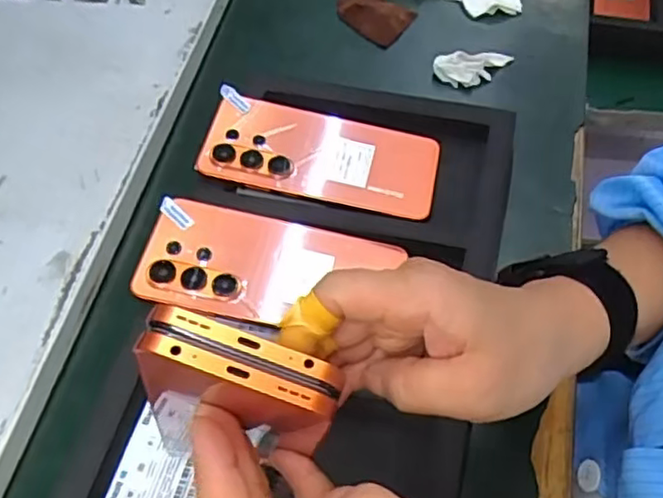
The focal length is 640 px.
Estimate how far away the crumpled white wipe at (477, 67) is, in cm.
55.9
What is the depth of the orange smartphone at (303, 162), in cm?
47.5
